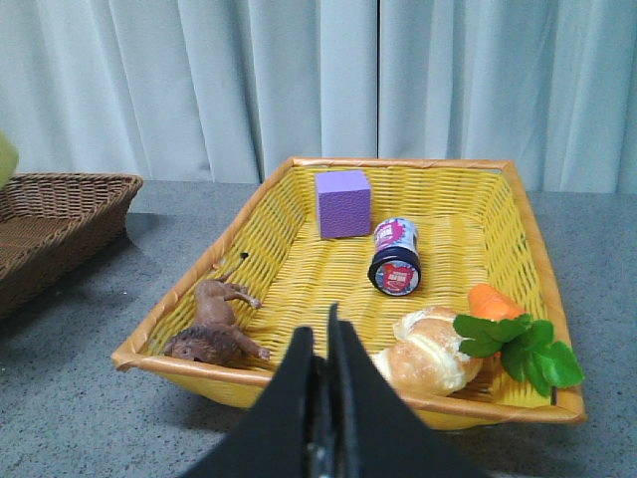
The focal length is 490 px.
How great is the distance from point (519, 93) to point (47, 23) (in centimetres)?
72.3

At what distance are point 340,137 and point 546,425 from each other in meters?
0.499

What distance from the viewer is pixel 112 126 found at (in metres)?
0.839

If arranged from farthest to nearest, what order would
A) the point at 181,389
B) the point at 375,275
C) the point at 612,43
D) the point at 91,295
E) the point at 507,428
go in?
the point at 612,43 → the point at 91,295 → the point at 375,275 → the point at 181,389 → the point at 507,428

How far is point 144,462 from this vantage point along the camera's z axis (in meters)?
0.329

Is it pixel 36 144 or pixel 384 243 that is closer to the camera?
pixel 384 243

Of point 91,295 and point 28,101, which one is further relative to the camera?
point 28,101

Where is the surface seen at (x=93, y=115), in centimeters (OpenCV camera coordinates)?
(-37.5, -19.0, 83.4)

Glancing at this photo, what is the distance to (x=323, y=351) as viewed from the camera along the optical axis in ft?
0.319

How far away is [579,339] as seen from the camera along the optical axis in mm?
417

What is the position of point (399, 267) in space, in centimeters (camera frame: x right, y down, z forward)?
(7.8, 3.7, 45.5)

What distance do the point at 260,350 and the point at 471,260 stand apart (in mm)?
259

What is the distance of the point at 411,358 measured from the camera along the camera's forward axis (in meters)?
0.328

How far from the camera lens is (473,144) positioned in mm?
704

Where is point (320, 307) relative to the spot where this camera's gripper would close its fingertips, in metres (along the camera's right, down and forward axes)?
(0.002, 0.044, 0.352)

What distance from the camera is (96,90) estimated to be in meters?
0.814

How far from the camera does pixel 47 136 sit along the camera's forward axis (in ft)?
2.856

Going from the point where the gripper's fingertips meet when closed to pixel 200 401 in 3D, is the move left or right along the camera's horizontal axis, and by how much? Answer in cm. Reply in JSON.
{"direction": "left", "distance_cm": 9.0}

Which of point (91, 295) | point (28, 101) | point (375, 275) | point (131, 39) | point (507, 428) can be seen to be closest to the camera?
point (507, 428)

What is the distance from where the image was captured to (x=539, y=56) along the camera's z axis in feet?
2.121

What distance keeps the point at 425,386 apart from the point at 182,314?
0.193 metres

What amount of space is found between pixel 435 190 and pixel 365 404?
0.554m

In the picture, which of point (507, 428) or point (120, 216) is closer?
point (507, 428)

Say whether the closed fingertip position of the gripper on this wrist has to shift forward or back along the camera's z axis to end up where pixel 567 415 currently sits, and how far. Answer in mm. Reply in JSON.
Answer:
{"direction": "forward", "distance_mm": 154}

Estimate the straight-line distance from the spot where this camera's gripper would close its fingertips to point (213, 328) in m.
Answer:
0.265

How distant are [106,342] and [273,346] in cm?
15.8

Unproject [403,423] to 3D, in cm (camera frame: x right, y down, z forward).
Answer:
(1.3, 2.9, 7.3)
